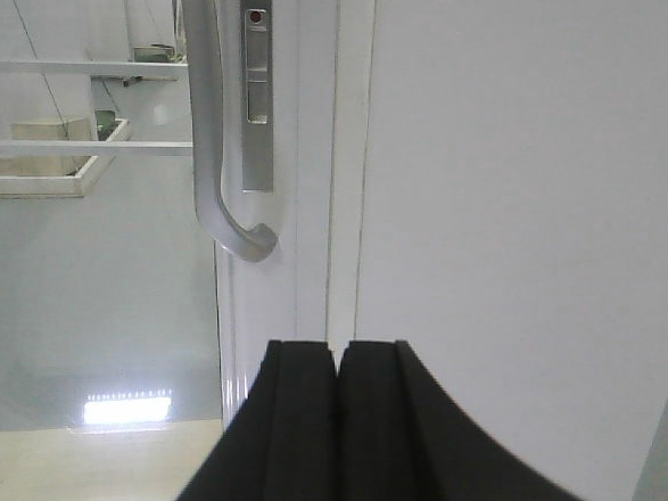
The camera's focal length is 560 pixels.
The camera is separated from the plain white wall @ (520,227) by 0.567 m.
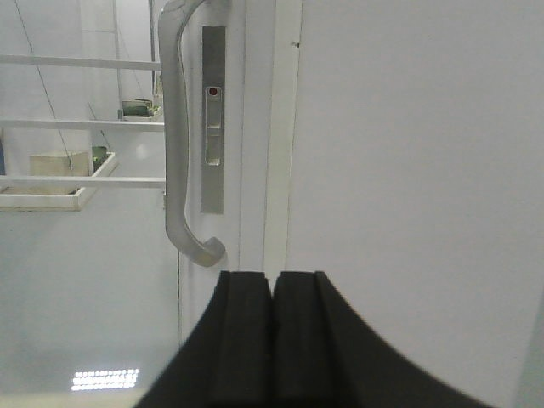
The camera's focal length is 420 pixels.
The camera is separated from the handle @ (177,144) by 0.433 m.
